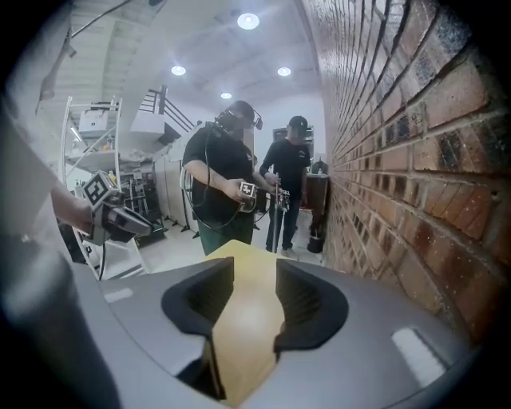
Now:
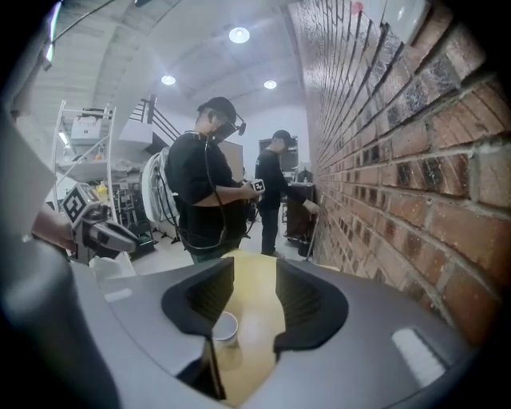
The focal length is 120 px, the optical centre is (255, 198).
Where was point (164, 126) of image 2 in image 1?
[175, 116]
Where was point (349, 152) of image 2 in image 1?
[368, 133]
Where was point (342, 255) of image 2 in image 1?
[353, 259]
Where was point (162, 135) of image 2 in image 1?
[174, 125]
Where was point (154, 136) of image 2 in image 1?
[166, 126]
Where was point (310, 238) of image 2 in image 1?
[321, 233]
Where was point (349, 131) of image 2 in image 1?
[367, 107]
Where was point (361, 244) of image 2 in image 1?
[378, 251]
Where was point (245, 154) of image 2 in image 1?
[256, 143]
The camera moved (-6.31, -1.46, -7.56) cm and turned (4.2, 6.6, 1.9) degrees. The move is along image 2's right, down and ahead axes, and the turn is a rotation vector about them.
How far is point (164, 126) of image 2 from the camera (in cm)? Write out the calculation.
Match in image 1: (175, 116)
Lens distortion: too large to triangulate
Depth ≈ 322.7 cm
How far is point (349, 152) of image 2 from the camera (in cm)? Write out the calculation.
Match in image 1: (368, 133)
Lens distortion: too large to triangulate
Depth ≈ 44.0 cm
